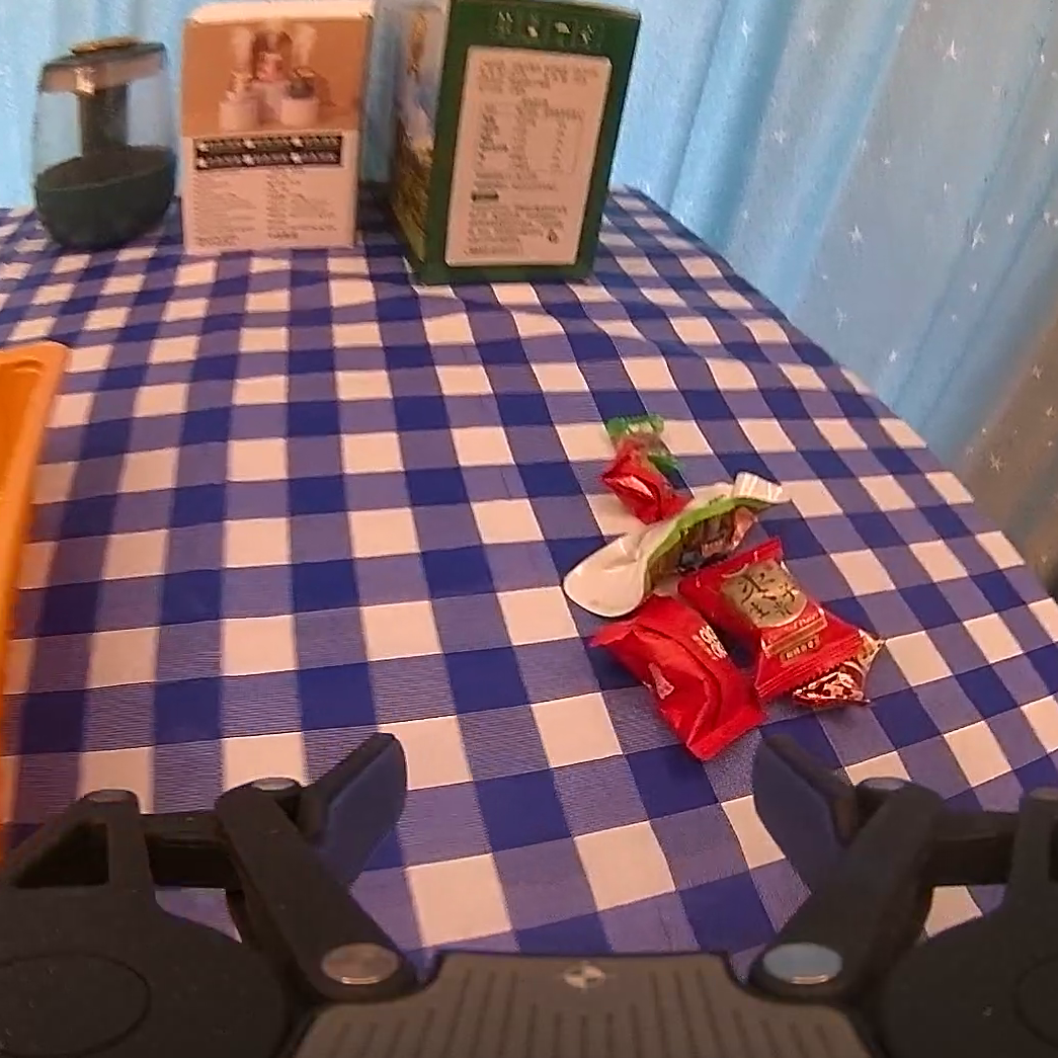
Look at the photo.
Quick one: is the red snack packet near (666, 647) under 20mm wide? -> nope
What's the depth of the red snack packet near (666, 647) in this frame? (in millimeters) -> 273
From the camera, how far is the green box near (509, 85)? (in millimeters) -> 398
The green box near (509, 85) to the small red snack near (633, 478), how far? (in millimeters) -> 269
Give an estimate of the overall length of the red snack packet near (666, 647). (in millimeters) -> 61
